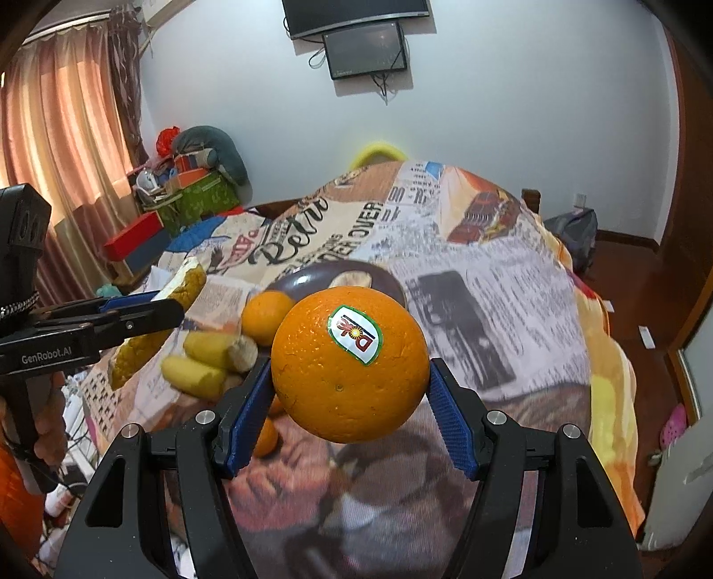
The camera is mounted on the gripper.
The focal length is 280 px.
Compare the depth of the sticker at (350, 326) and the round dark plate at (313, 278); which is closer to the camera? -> the sticker
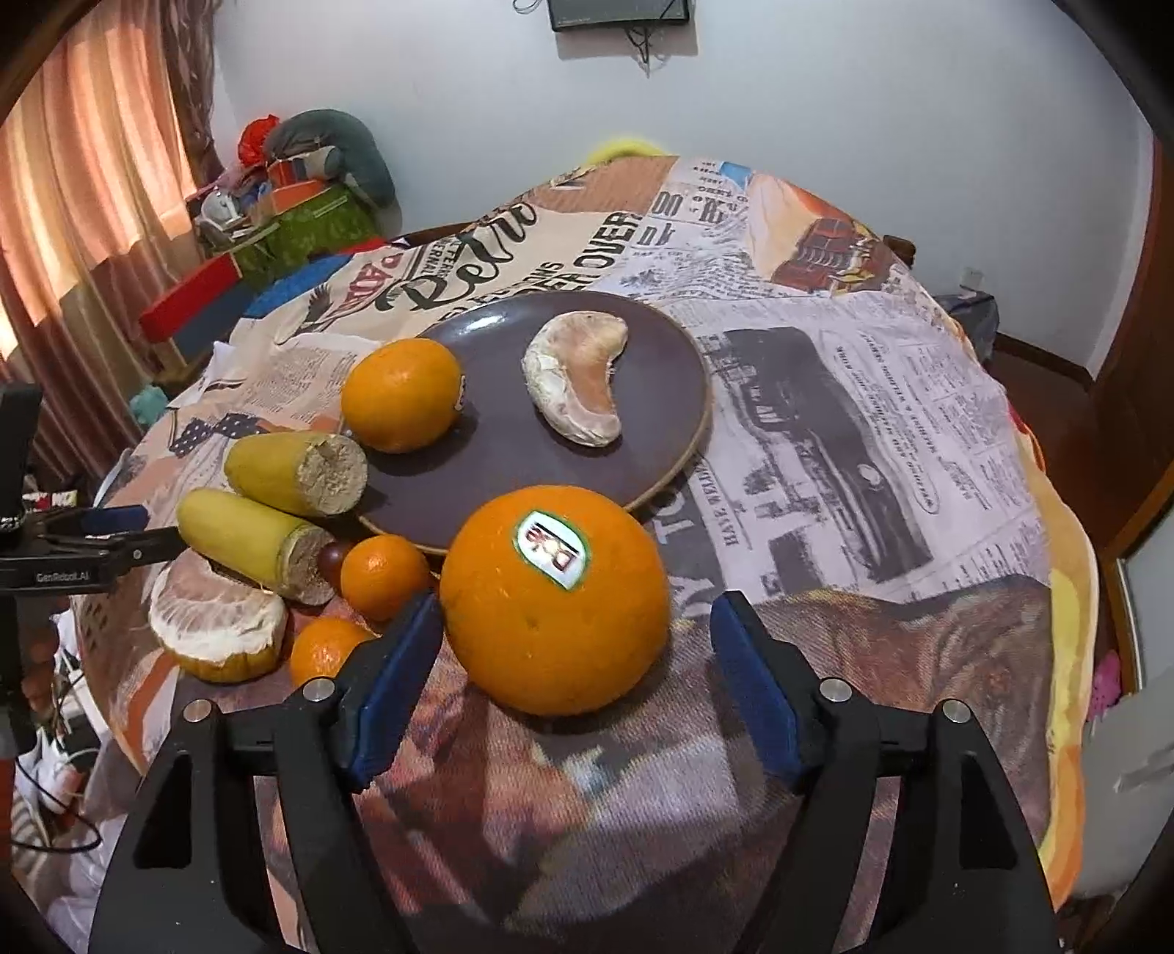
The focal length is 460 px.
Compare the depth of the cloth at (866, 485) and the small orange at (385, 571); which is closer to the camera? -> the small orange
